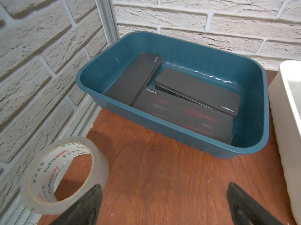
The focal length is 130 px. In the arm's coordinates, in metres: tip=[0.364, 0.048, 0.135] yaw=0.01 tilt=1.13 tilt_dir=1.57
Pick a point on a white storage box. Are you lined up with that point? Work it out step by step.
White storage box: pixel (281, 126)
Going straight down, the gripper lands at: (164, 204)
Offset right in the image ~ 0.228 m
Offset up in the image ~ 0.118 m
Image right, in the arm's axes = (cos(yaw), sin(yaw)) = (cos(0.01), sin(0.01)) = (1.000, 0.010)
Image up, in the arm's axes = (-sin(yaw), cos(yaw)) = (-0.010, 1.000)
Move = offset right * image right + offset up * image up = 0.228 * (1.000, 0.010) + 0.118 * (-0.010, 1.000) = (0.227, 0.120) m
Goal = tip + move = (0.364, 0.048) + (0.227, 0.120) = (0.591, 0.168) m
Length of the move = sqrt(0.227**2 + 0.120**2) = 0.257 m
Lined up (within 0.02 m)? 0.257 >= 0.02, so no
